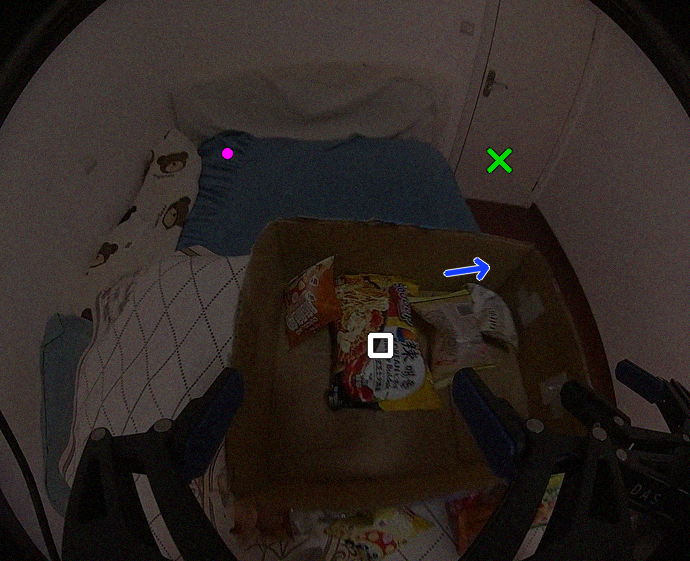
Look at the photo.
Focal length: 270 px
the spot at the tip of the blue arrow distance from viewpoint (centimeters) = 30.7
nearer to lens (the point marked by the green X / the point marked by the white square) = point marked by the white square
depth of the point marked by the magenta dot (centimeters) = 112.5
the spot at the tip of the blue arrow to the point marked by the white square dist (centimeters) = 17.6
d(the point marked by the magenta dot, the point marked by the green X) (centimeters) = 164.5
